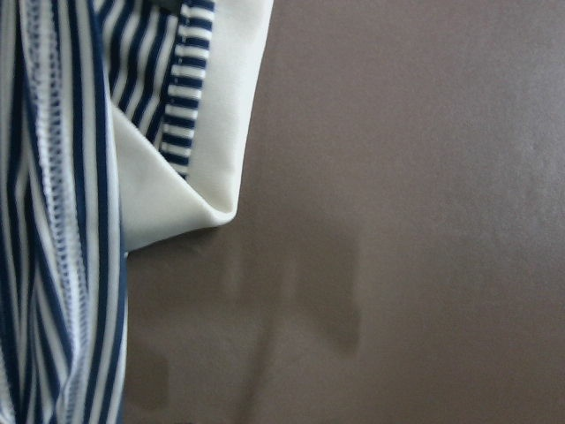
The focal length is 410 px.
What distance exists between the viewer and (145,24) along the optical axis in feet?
0.495

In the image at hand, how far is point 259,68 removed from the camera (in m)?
0.171

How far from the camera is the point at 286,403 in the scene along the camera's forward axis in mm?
189

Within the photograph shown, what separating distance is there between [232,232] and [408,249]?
0.085m

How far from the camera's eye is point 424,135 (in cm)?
19.2

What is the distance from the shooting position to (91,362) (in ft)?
0.483

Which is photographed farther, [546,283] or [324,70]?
[546,283]

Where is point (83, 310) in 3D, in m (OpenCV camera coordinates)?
(-0.071, 0.035, 0.145)

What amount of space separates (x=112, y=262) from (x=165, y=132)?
0.172ft

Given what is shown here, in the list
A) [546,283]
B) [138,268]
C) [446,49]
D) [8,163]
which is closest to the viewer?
[8,163]

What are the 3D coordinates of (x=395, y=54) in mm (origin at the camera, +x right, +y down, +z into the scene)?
(51, -71, 186)

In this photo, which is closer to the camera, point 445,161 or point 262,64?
point 262,64

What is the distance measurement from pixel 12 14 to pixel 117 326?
11.3 cm

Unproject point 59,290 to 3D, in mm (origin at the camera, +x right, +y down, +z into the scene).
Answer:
(-77, 27, 140)

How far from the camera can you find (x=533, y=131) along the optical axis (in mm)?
205

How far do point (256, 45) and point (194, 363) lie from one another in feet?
0.452

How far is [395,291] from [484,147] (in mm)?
83

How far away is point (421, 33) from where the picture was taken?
18.8 centimetres

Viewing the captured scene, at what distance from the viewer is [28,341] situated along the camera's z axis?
5.69 inches

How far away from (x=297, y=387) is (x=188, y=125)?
127 mm

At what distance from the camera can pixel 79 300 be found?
0.472 ft

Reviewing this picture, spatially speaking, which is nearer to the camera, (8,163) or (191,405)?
(8,163)

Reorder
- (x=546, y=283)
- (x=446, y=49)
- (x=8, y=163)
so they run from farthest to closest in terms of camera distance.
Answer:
(x=546, y=283), (x=446, y=49), (x=8, y=163)
